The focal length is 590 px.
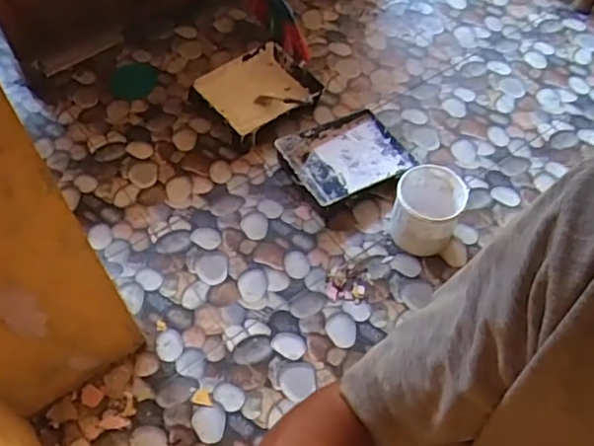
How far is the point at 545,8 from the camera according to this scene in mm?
2362

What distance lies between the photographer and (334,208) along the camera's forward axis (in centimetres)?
177.9

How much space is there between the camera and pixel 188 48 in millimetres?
2193

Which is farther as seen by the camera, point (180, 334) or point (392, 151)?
point (392, 151)

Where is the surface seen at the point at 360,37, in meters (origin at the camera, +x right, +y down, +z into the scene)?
(0.243, -0.708, 2.271)

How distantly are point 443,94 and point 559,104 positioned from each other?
395 millimetres

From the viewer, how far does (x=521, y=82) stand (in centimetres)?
214.2

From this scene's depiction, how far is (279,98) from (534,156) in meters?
0.857

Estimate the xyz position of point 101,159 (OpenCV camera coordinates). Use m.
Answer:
(-0.628, -0.204, 1.905)

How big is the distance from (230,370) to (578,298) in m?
1.344

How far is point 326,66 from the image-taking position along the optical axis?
2.131m

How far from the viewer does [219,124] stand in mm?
1936

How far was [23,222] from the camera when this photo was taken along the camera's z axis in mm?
928

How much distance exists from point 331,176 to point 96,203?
0.715 metres

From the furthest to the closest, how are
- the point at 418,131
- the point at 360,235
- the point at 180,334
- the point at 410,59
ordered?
the point at 410,59 → the point at 418,131 → the point at 360,235 → the point at 180,334

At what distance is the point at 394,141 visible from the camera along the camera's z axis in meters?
1.933

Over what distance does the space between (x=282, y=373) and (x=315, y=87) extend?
3.230ft

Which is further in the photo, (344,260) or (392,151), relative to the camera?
(392,151)

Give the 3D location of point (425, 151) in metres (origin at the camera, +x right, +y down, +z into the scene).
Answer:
(0.422, -0.234, 1.944)

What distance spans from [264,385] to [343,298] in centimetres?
31.8

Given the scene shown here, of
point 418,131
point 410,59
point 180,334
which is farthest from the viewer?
point 410,59

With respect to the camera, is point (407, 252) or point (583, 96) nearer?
point (407, 252)

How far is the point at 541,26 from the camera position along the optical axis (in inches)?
90.33
